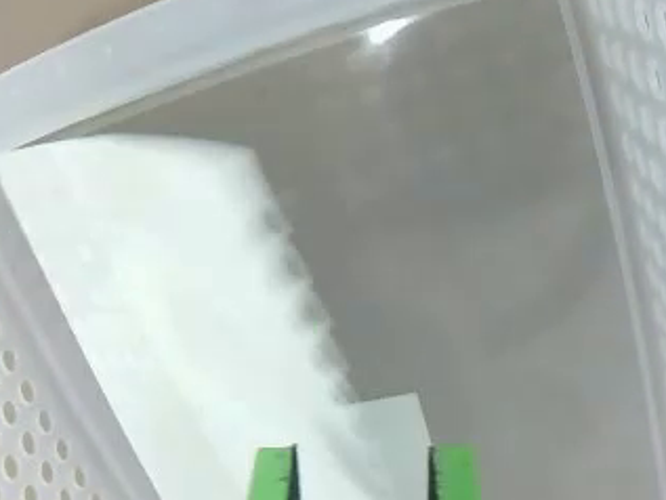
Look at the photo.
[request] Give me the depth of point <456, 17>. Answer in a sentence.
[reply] Point <456, 17> is at a depth of 0.180 m.
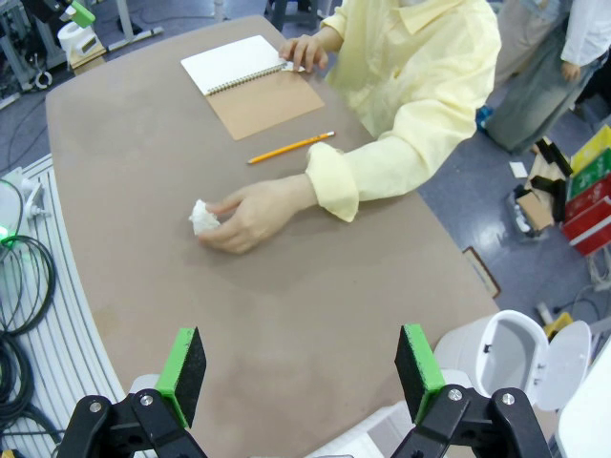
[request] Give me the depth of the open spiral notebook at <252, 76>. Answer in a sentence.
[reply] The open spiral notebook at <252, 76> is at a depth of 0.680 m.
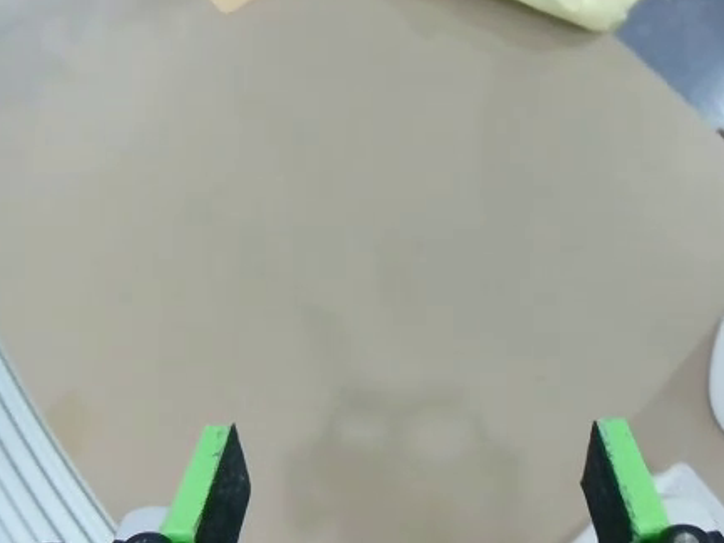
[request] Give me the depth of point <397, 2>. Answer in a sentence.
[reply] Point <397, 2> is at a depth of 0.516 m.
